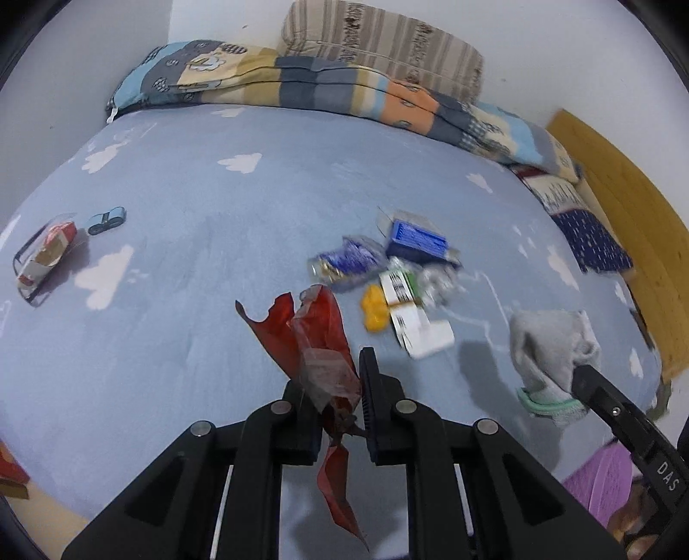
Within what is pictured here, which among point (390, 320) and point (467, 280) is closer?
point (390, 320)

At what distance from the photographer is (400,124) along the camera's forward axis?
676 mm

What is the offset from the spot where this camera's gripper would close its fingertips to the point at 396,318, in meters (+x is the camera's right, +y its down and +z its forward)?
(0.053, -0.003, 0.131)

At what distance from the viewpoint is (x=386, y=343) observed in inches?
10.25

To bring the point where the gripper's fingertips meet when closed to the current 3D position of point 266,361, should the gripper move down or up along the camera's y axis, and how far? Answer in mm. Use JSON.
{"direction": "down", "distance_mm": 30}

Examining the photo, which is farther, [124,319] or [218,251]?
[218,251]

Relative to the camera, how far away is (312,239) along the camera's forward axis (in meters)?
0.320

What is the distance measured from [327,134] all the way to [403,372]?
541 mm

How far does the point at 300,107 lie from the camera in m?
0.628

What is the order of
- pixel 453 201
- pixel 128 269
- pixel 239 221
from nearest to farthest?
pixel 128 269, pixel 239 221, pixel 453 201

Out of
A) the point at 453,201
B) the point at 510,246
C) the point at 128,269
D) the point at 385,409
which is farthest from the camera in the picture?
the point at 453,201

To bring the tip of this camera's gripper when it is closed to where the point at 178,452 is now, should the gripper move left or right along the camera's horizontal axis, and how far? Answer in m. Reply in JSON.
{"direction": "left", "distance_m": 0.046}

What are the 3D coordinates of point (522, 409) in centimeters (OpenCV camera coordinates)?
(21.8, 14.9, 24.3)

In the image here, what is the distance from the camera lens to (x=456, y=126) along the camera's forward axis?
2.215 feet

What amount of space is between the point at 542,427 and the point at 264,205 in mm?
479

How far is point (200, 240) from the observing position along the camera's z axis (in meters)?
0.280

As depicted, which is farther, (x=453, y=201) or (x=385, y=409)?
(x=453, y=201)

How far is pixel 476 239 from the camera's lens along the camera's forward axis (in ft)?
1.381

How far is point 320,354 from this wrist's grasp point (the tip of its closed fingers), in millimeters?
45

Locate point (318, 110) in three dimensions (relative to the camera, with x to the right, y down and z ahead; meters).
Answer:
(-0.074, -0.513, 0.645)

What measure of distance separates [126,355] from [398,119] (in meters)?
0.829

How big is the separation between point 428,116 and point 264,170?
57.3cm

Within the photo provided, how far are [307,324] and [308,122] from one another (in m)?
0.656

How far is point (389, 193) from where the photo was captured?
0.436m

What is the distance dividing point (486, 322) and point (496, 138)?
0.730 meters

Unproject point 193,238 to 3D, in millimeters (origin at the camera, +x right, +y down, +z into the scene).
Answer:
(-183, -60, 281)

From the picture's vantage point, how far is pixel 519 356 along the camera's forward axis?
0.132 m
